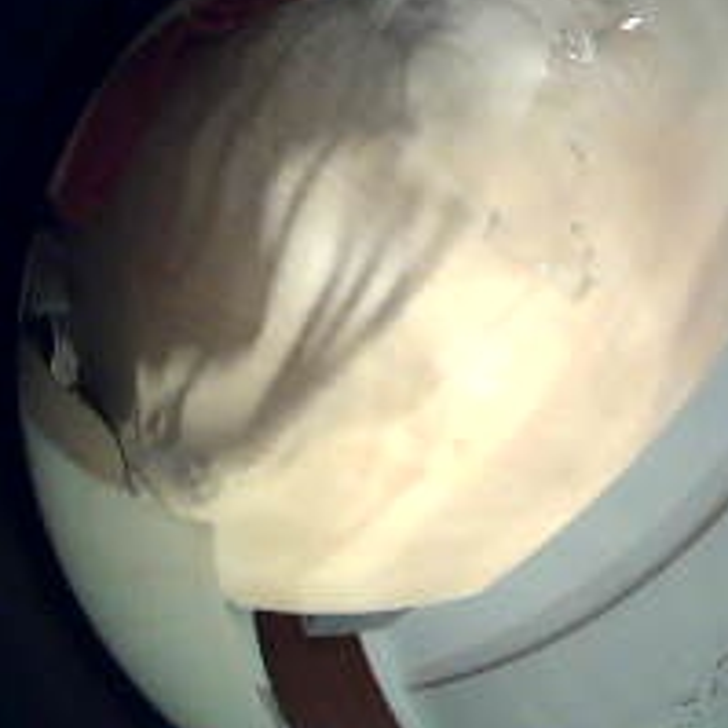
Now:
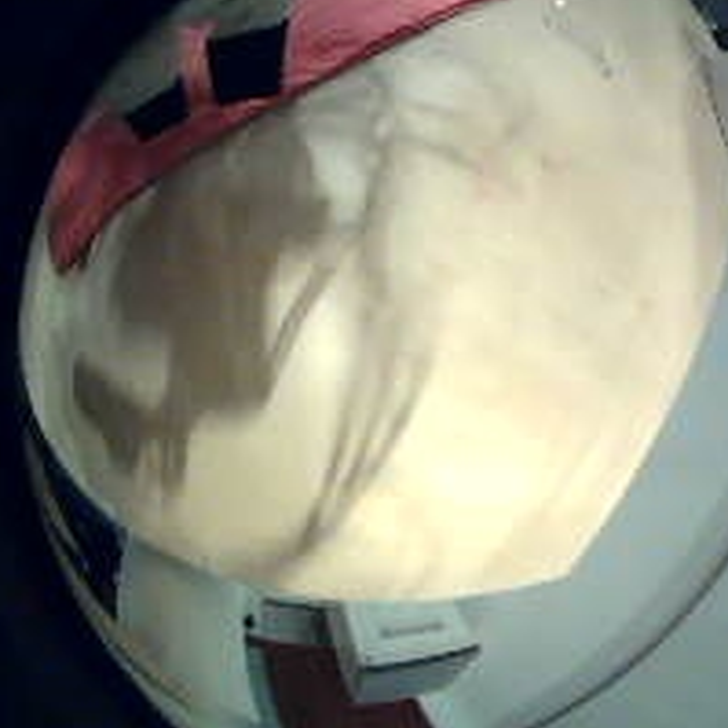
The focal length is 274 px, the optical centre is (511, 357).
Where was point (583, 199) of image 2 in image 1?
[500, 448]
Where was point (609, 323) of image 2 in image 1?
[517, 498]
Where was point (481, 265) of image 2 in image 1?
[395, 513]
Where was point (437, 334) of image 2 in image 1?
[367, 541]
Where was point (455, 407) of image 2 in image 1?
[384, 558]
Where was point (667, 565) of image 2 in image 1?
[584, 576]
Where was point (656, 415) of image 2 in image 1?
[570, 514]
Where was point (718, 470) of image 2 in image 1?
[650, 512]
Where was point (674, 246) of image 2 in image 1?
[618, 420]
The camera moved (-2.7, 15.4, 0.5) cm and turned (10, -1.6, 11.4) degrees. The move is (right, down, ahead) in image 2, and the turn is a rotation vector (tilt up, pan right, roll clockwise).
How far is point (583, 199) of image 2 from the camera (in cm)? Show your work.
Match in image 1: (500, 448)
Lens distortion: too large to triangulate
Depth: about 12.8 cm
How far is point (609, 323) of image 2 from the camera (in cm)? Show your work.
Match in image 1: (517, 498)
Lens distortion: too large to triangulate
Depth: about 16.5 cm
